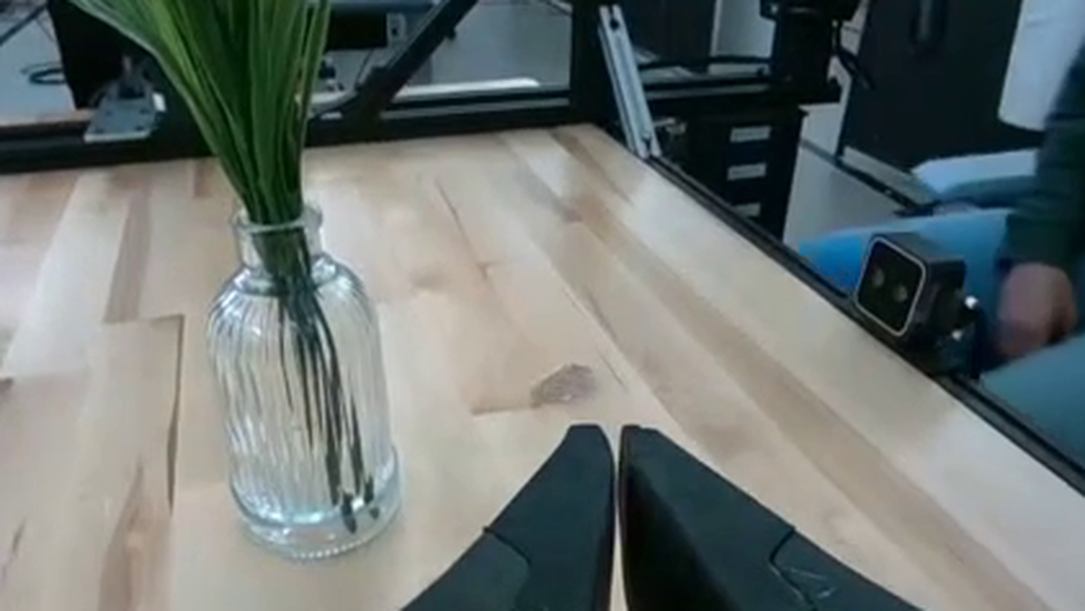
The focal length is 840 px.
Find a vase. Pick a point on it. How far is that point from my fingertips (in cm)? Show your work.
Where the fingertips would meet: at (615, 461), depth ~ 11.0 cm
Vase: at (292, 315), depth ~ 27.7 cm
Ahead = object depth - fingertip depth = 27.7 - 11.0 = 16.7 cm
Right of the fingertips ~ -9.2 cm
Down from the fingertips ~ -1.9 cm
Distance = sqrt(ahead**2 + right**2 + down**2) = sqrt(16.7**2 + (-9.2)**2 + (-1.9)**2) = 19.2 cm
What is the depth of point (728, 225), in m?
0.594
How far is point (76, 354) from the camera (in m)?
0.438
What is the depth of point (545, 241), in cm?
56.8
